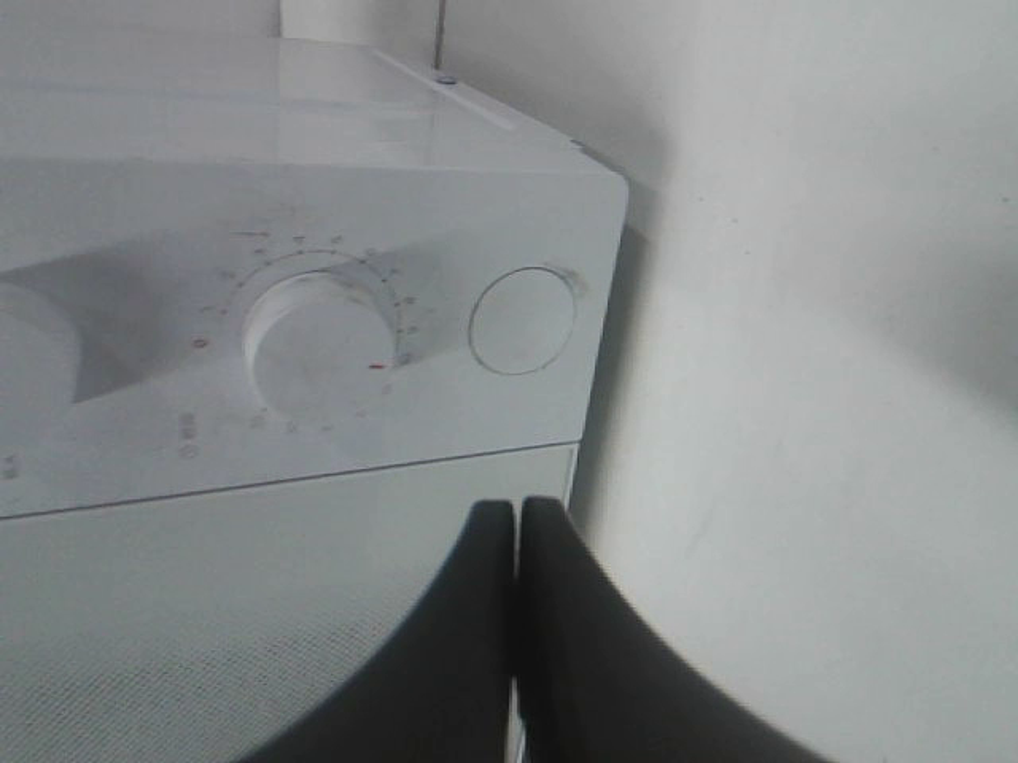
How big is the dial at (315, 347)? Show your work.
Real span ≈ 3.7 cm
Endpoints: (247, 365), (392, 329)
Span in the image = √((392 − 247)² + (365 − 329)²) = 149 px
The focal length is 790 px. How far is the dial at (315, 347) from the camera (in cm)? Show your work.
Distance from the camera = focal length × real span ÷ span in the image = 790 × 3.7 ÷ 149 = 19.6 cm
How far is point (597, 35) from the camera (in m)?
0.289
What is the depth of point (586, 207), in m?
0.235
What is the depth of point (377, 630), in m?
0.275
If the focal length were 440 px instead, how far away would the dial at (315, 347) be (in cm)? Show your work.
Distance from the camera = focal length × real span ÷ span in the image = 440 × 3.7 ÷ 149 = 10.9 cm
